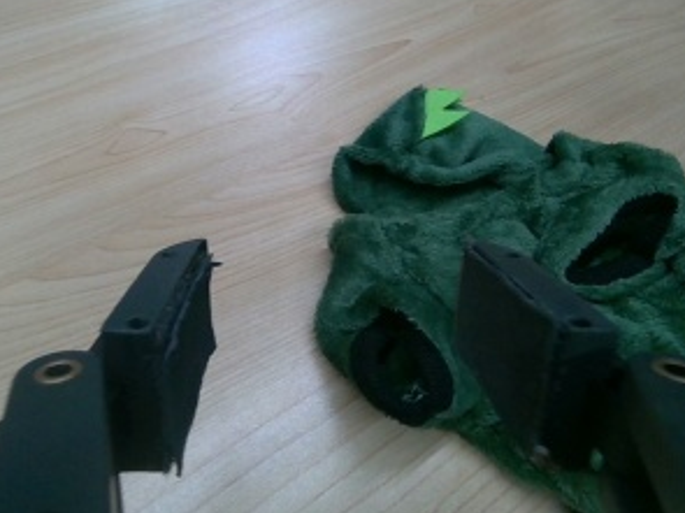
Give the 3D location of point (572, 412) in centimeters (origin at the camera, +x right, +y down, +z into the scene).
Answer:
(3.3, 2.3, 7.7)

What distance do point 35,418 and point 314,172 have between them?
0.207 meters

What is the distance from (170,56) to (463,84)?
0.572 ft

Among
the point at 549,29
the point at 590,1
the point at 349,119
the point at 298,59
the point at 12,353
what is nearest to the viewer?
the point at 12,353

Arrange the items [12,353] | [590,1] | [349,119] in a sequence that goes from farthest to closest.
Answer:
1. [590,1]
2. [349,119]
3. [12,353]

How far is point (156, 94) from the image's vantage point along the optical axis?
263 millimetres

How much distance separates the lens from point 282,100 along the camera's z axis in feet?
0.907

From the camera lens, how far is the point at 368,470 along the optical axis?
18.1 centimetres

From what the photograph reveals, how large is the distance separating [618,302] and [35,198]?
0.832 ft

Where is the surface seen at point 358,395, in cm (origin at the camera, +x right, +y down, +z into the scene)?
(0.6, 5.3, 19.5)

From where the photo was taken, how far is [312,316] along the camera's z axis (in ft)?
0.687

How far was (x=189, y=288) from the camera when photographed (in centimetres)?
8.4

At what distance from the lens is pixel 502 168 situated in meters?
0.248

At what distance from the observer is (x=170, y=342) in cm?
7.3

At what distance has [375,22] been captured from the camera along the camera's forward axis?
331 mm

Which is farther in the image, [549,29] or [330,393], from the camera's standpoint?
[549,29]

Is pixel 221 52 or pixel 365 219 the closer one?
pixel 365 219

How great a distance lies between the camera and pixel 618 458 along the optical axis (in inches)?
2.81

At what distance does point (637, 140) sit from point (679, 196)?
108 millimetres

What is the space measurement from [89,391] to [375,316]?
13.8 cm

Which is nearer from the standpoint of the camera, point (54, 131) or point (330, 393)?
point (330, 393)

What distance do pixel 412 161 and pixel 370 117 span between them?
2.15 inches

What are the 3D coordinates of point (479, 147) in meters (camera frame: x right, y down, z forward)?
(0.066, -0.054, 0.255)
